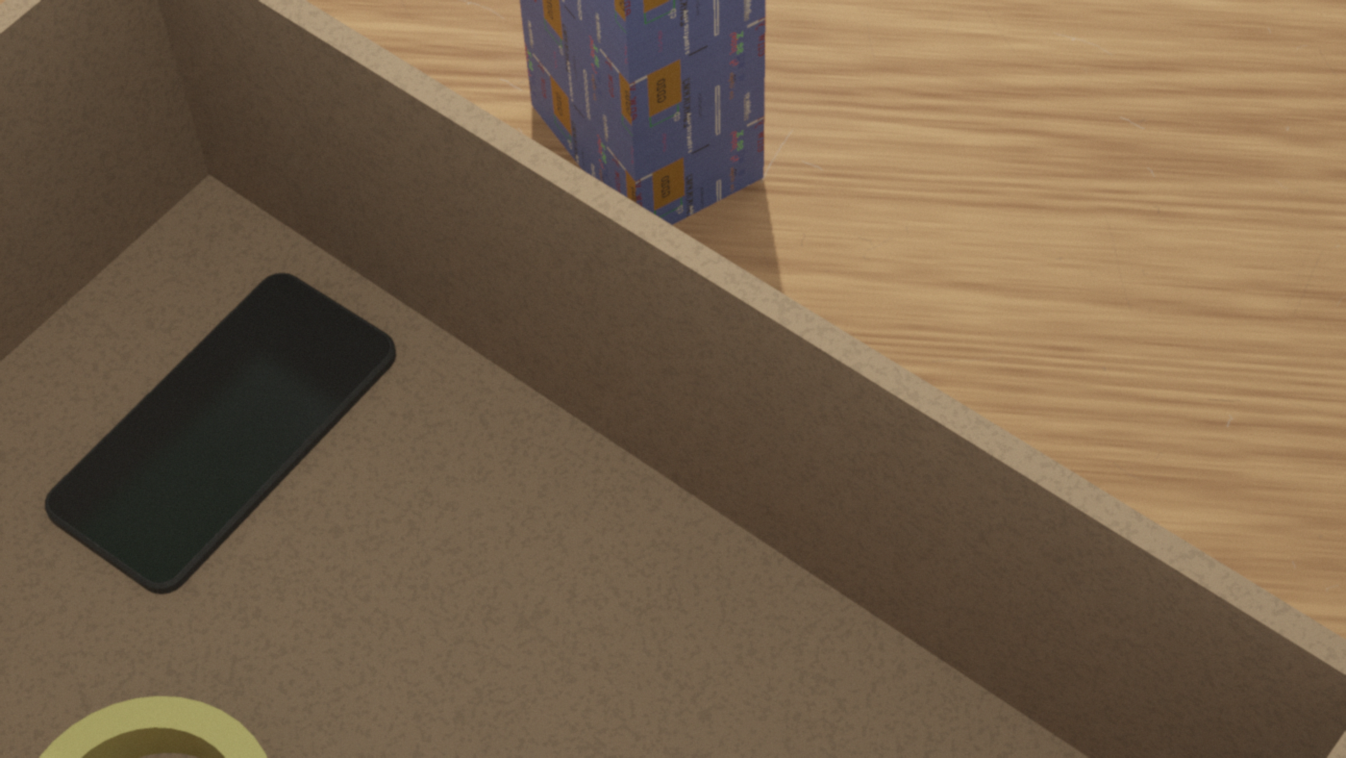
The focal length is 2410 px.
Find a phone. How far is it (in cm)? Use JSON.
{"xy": [219, 432], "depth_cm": 104.7}
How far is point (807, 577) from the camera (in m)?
1.010
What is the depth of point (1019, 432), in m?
1.050
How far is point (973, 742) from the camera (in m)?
0.966
